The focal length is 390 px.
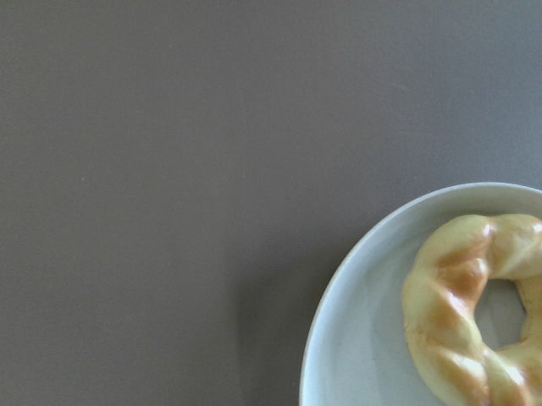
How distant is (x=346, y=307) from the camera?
7.48 inches

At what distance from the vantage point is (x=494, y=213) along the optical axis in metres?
0.20

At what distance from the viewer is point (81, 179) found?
19.1 centimetres

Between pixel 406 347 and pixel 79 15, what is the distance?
23.8 cm

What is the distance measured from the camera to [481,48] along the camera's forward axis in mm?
241

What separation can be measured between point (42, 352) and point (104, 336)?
27mm

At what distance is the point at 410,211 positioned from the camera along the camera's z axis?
188mm

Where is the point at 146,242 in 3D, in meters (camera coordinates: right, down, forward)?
(-0.061, 0.018, 0.191)

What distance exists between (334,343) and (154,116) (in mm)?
144

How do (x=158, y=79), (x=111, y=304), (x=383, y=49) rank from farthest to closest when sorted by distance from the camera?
(x=383, y=49), (x=158, y=79), (x=111, y=304)

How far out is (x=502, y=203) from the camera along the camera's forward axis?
20.1 cm

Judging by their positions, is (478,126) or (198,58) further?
(478,126)

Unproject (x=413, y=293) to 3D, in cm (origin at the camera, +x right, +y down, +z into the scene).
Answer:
(6.8, 4.2, 18.8)

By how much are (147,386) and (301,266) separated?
3.59 inches

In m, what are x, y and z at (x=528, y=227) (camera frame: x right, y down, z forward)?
(0.125, 0.011, 0.191)

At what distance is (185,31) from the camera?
0.693ft

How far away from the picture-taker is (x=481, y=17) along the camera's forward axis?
24.5 cm

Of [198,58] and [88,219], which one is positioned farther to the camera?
[198,58]

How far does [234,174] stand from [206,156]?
0.055 feet

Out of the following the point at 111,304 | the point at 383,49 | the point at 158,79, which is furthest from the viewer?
the point at 383,49

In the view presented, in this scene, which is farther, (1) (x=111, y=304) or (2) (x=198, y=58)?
(2) (x=198, y=58)

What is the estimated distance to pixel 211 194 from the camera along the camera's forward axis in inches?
7.87

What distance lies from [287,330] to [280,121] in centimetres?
10.9
